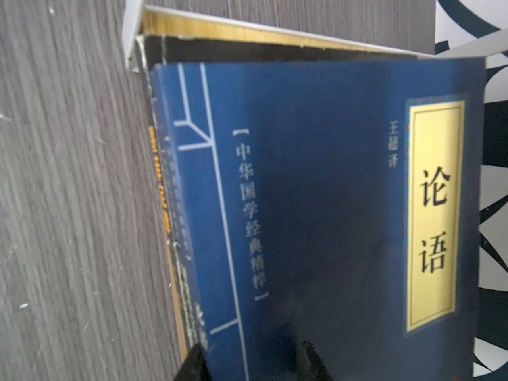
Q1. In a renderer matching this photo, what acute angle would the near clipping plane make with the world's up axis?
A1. 60 degrees.

